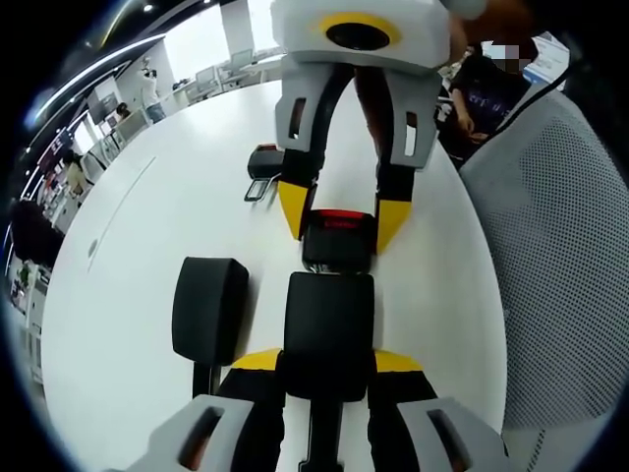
1. So how far away from us is the spot at pixel (x=379, y=353) in this picture in cm? Return JSON.
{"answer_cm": 9.8}
2. So how far away from us is the spot at pixel (x=326, y=132) in this picture in cm? Return JSON.
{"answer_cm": 13.2}
3. So how far away from us is the spot at pixel (x=357, y=81) in this picture in cm? Return JSON.
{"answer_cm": 11.1}
4. So how far away from us is the spot at pixel (x=360, y=275) in this picture in cm? Return JSON.
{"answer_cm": 11.9}
5. So how far away from us is the spot at pixel (x=310, y=342) in this picture in cm? Return JSON.
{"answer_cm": 10.3}
6. So how far away from us is the spot at pixel (x=409, y=306) in this picture in cm? Return JSON.
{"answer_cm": 14.2}
7. Check whether the distance from the camera to the spot at pixel (x=180, y=265) exceeds 8 centimetres. Return JSON.
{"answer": true}
8. If you stretched a string from the spot at pixel (x=409, y=306) straight to the spot at pixel (x=310, y=342), how long would it be in cm? Return JSON.
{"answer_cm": 8.1}
